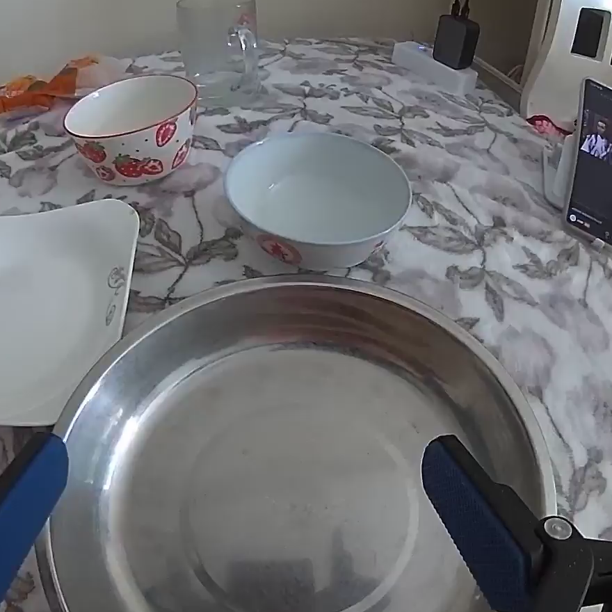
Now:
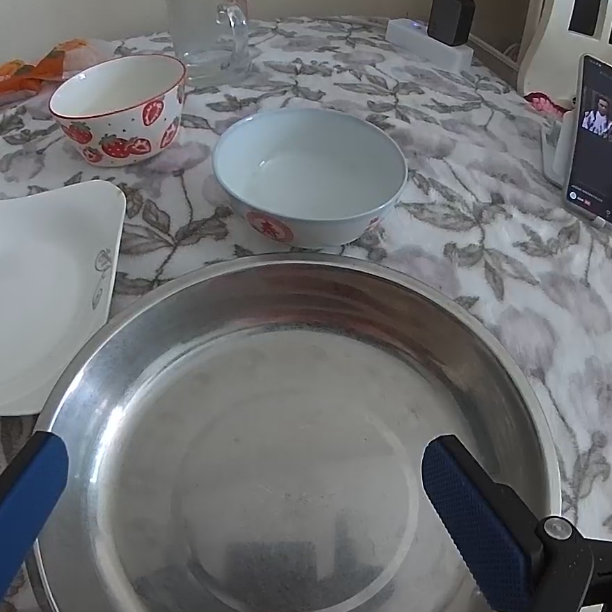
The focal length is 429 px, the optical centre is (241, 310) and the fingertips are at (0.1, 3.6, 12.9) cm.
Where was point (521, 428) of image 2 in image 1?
[518, 443]
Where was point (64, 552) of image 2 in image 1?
[75, 557]
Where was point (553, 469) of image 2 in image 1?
[549, 482]
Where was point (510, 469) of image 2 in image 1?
[507, 481]
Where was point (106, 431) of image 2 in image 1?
[119, 442]
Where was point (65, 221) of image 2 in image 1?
[78, 238]
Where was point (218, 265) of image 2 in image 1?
[228, 285]
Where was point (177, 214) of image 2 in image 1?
[188, 234]
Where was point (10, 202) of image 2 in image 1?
[24, 217]
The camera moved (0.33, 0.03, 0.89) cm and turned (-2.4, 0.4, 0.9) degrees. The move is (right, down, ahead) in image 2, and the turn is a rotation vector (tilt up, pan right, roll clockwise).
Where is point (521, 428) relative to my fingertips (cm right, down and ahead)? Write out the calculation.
In image 1: (518, 443)
Lens distortion: too large to triangulate
Depth by eye ≈ 16.1 cm
Right of the camera ≈ 12.9 cm
Down from the camera ≈ 5.4 cm
Offset = (right, down, depth) - fingertips = (12.9, 5.4, 16.1) - (0.1, 3.6, 12.9) = (12.8, 1.8, 3.2) cm
If I closed now, would that point be between the fingertips? no
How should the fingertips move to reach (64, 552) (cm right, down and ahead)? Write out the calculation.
In image 1: (75, 557)
Lens distortion: too large to triangulate
Depth by eye ≈ 15.7 cm
Right of the camera ≈ -7.9 cm
Down from the camera ≈ 10.8 cm
Offset = (right, down, depth) - fingertips = (-7.9, 10.8, 15.7) - (0.1, 3.6, 12.9) = (-8.0, 7.2, 2.8) cm
If I closed now, would that point be between the fingertips? no
